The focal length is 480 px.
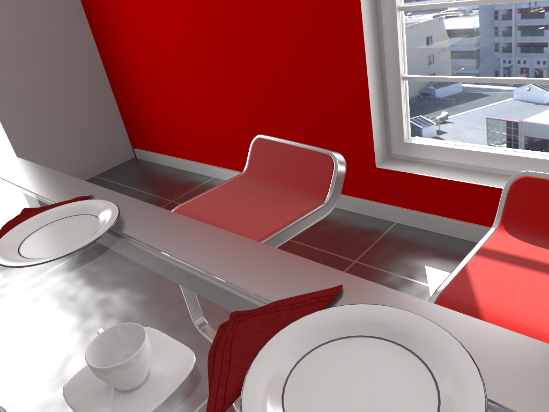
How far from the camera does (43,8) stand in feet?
11.3

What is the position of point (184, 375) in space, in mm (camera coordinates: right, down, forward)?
(-91, 171, 480)

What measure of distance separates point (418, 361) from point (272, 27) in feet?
7.58

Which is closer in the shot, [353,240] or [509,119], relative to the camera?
[509,119]

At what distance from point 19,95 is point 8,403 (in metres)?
3.48

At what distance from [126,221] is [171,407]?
1.45 ft

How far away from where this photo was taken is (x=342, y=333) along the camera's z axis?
500 millimetres

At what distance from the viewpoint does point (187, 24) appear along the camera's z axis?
2928 mm

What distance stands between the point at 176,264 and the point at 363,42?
5.85 ft

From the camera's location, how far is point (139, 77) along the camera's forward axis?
11.8 ft

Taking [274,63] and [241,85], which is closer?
[274,63]

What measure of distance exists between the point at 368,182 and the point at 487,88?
0.76 metres

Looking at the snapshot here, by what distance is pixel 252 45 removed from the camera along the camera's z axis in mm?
2644

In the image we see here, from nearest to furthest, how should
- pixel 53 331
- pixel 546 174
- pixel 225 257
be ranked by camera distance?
1. pixel 53 331
2. pixel 225 257
3. pixel 546 174

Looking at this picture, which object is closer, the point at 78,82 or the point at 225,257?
the point at 225,257

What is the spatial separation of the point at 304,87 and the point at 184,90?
3.57 ft

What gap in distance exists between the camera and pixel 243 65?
276cm

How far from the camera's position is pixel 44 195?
103 cm

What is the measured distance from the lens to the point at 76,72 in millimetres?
3715

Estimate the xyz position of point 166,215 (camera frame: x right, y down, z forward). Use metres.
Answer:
(-0.19, 0.02, 0.83)

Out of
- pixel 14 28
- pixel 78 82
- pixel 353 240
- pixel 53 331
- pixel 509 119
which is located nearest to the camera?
pixel 53 331

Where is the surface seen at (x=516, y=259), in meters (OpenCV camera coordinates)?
(0.49, 0.11, 0.96)

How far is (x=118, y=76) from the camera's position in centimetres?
378
